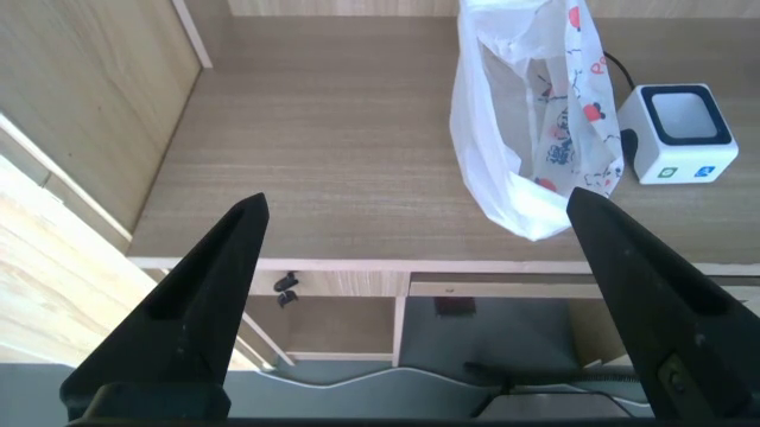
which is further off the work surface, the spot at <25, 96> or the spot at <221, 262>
The spot at <221, 262>.
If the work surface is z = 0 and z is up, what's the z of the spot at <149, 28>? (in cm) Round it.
10 centimeters.
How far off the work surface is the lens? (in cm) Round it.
38 centimeters.
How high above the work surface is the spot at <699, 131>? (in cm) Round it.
6 centimeters.
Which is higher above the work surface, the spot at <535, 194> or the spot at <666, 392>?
The spot at <666, 392>.
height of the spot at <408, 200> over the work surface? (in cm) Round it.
0 centimeters.
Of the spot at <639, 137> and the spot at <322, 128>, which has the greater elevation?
The spot at <639, 137>.
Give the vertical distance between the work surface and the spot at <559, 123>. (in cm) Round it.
2 centimeters.
